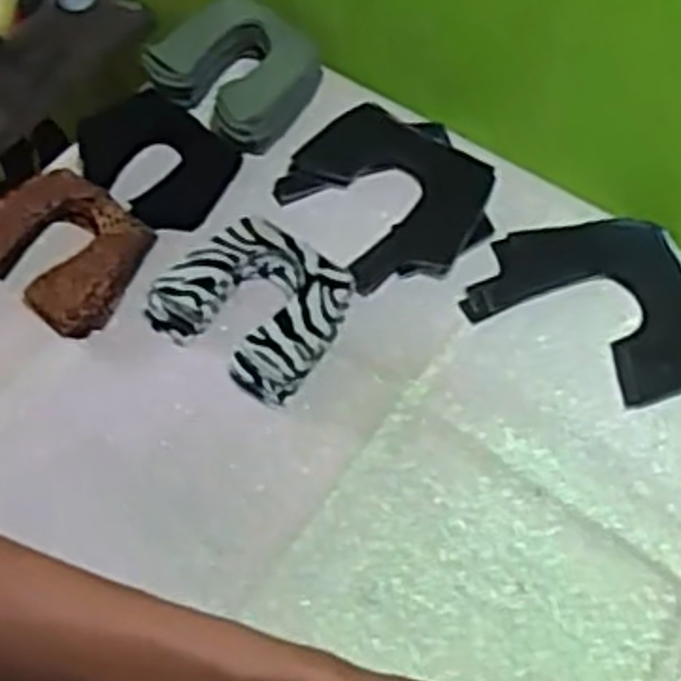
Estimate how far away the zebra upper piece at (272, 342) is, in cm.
93.9
